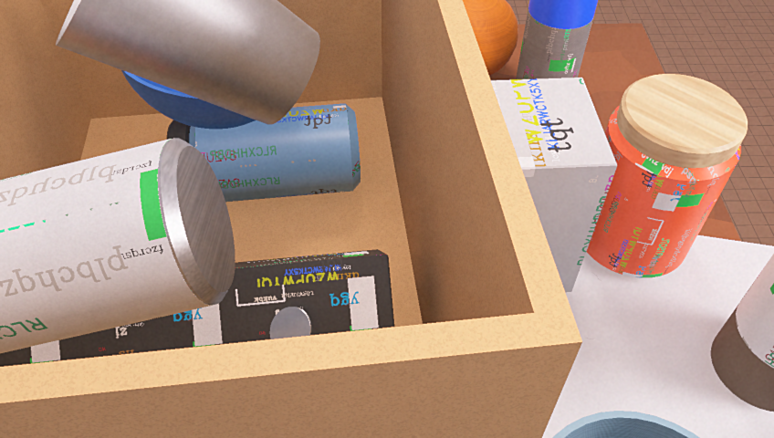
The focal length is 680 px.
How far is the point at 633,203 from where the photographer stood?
1.324 feet

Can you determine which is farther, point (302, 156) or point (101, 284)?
point (302, 156)

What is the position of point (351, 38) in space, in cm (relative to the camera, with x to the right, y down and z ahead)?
(-2.7, -14.0, 52.8)

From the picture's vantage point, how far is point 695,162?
0.372 m

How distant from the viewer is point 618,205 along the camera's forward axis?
414 mm

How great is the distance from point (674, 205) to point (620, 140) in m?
0.049

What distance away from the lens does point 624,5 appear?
2204mm

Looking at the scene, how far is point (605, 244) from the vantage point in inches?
17.34

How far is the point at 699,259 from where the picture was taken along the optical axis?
465 mm

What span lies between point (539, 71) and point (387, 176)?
15.1 cm

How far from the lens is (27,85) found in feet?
1.450

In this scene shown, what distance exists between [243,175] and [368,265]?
0.504 ft

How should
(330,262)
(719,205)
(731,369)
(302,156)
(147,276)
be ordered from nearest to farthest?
(147,276)
(330,262)
(731,369)
(302,156)
(719,205)

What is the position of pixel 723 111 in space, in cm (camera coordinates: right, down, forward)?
(19.2, -6.1, 38.6)

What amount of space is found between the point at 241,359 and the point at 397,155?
335mm

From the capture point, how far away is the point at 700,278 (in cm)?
45.4

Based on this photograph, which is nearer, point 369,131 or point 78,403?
point 78,403

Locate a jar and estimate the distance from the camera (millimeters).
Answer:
[664,172], 380 millimeters
